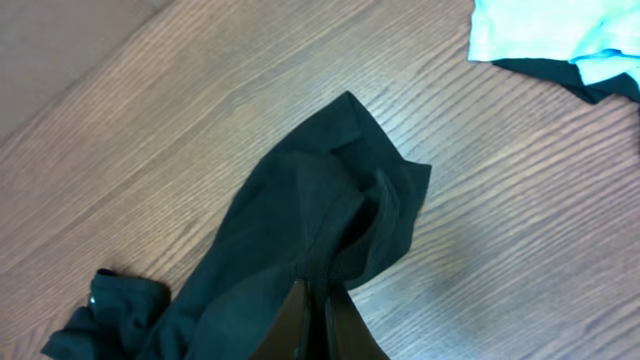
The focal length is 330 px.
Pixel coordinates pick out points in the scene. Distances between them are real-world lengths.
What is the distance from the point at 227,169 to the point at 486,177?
275 mm

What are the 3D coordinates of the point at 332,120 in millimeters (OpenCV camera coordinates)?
(17, -62, 346)

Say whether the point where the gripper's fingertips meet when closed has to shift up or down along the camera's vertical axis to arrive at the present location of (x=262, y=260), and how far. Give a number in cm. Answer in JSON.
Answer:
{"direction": "down", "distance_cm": 5.4}

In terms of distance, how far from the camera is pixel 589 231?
289 millimetres

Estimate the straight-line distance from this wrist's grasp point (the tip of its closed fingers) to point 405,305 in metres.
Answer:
0.257

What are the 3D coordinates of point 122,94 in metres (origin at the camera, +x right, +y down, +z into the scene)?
(-0.252, -0.109, 0.417)

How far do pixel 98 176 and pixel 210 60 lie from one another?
20.9 centimetres

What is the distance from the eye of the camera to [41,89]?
0.417 m

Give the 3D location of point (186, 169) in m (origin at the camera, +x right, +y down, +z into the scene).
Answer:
(-0.156, -0.011, 0.387)

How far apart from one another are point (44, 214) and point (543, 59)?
0.612 meters

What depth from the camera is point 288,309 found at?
7.3 cm

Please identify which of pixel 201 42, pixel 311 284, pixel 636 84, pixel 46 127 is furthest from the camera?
pixel 46 127

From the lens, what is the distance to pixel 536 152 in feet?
0.995

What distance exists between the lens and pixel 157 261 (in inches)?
15.20

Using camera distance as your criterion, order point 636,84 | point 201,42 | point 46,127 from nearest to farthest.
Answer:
point 636,84, point 201,42, point 46,127

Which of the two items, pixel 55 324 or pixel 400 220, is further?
pixel 55 324

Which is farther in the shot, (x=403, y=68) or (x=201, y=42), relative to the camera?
(x=201, y=42)

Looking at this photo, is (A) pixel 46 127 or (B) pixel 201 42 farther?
(A) pixel 46 127

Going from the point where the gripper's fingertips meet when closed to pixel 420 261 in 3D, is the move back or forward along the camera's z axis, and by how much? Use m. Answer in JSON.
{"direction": "forward", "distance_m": 0.224}

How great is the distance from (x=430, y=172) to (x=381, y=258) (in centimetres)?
9.8

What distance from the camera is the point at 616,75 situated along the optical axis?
282 millimetres

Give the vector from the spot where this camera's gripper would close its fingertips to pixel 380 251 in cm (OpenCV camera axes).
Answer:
(6.2, 3.7, 22.3)

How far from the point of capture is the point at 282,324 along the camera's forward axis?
0.214ft

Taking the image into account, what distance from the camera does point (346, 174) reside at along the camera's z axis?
1.102ft

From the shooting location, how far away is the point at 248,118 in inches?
14.72

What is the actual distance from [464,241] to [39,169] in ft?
1.777

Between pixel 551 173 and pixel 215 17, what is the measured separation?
0.405 metres
